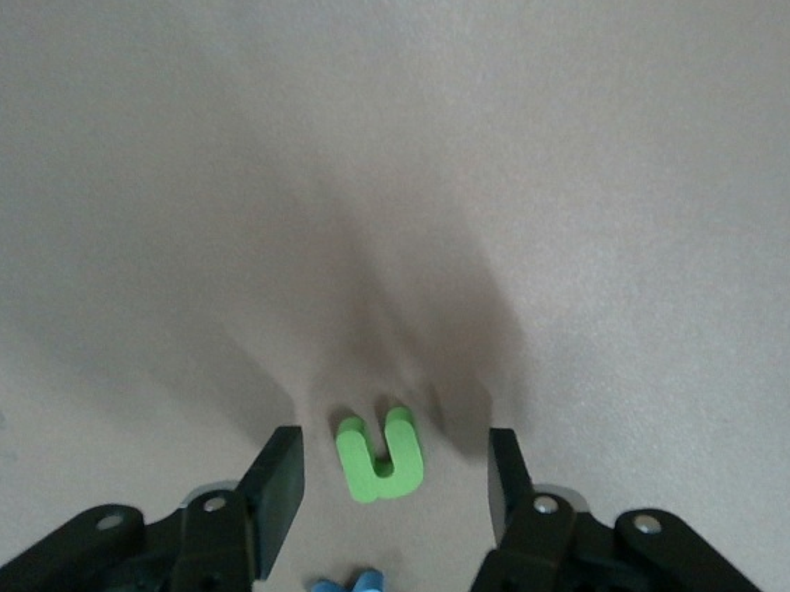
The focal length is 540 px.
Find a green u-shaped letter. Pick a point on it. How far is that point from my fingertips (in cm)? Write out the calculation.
Where the fingertips would meet: pixel (393, 477), depth ≈ 16.4 cm
Green u-shaped letter: pixel (374, 479), depth ≈ 15.5 cm
Ahead = object depth - fingertip depth = 15.5 - 16.4 = -0.9 cm
Right of the fingertips ≈ -0.5 cm
Down from the fingertips ≈ -0.3 cm
Total distance = sqrt(ahead^2 + right^2 + down^2) = sqrt((-0.9)^2 + (-0.5)^2 + (-0.3)^2) = 1.1 cm
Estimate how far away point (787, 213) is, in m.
0.148
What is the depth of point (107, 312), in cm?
15.2
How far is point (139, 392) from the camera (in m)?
0.157
